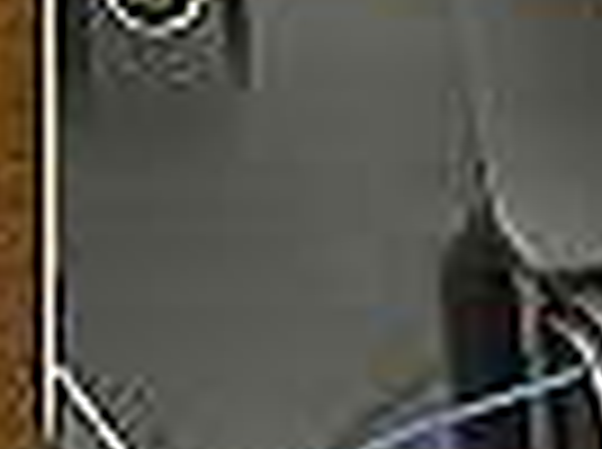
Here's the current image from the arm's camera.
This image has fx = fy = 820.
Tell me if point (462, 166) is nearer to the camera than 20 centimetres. No
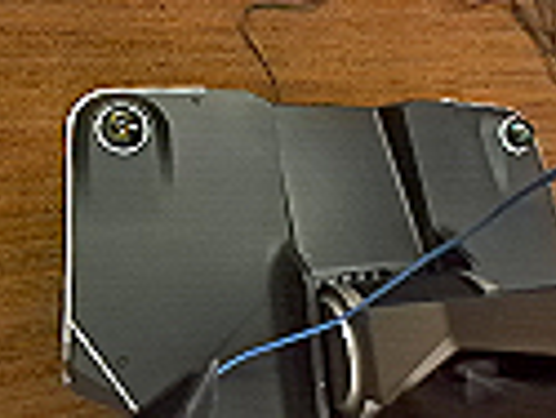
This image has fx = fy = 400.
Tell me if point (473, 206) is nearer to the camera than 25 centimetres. No
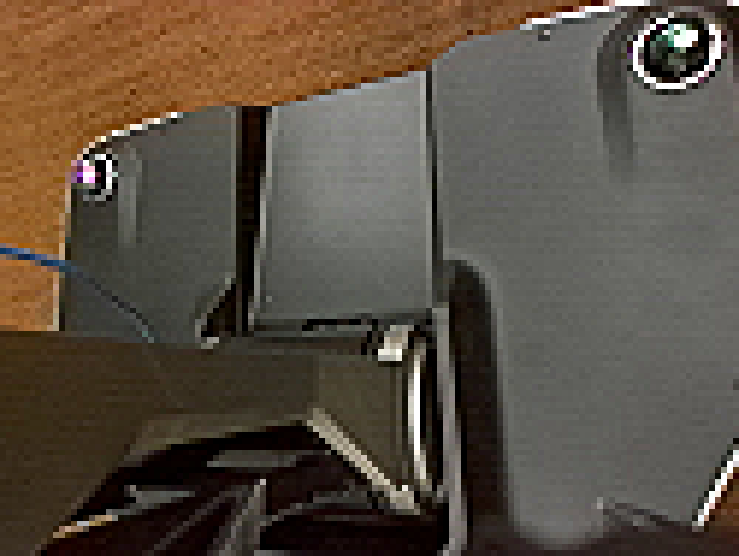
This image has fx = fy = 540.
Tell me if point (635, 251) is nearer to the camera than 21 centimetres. No
